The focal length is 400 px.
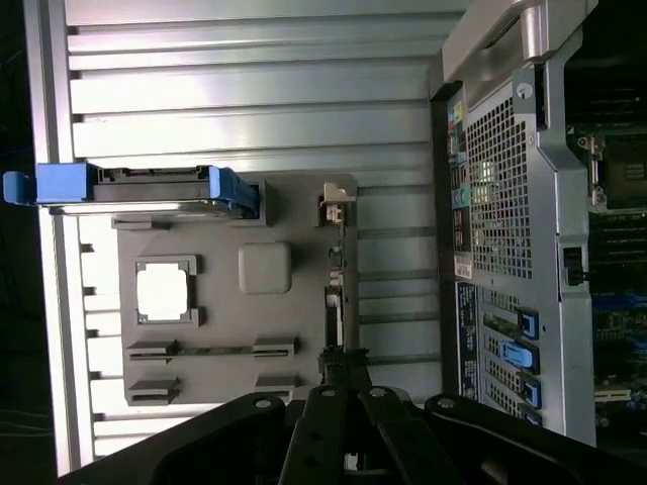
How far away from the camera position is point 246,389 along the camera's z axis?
36.4 cm

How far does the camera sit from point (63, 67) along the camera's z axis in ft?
1.196

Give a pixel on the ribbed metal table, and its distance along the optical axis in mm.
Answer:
(254,100), 364 mm

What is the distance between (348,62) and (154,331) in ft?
0.994

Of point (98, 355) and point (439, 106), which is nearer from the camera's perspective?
point (439, 106)

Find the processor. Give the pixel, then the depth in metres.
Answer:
[164,292], 0.348 metres

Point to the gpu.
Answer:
(334, 294)

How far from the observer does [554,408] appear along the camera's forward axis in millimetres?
213

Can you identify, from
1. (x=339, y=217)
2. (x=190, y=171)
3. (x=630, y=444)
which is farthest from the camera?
(x=630, y=444)

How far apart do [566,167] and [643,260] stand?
0.229m

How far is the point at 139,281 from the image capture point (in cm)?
34.7

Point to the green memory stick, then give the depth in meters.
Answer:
(212, 349), 0.355 meters

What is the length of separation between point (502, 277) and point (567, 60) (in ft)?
0.437

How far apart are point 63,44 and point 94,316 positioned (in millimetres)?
254

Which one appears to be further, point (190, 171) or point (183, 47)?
point (183, 47)

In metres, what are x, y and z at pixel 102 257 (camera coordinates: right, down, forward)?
(-0.205, 0.009, 0.368)

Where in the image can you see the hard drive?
(142, 186)

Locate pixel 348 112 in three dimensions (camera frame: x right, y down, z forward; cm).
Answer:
(2.4, -12.4, 36.5)

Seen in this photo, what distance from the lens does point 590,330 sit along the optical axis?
0.203 m

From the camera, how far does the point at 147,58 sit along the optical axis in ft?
1.191

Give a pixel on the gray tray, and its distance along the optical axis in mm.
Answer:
(217, 324), 364 mm

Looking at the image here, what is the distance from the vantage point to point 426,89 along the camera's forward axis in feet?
1.190

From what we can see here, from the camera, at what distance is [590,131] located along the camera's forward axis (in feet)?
1.147
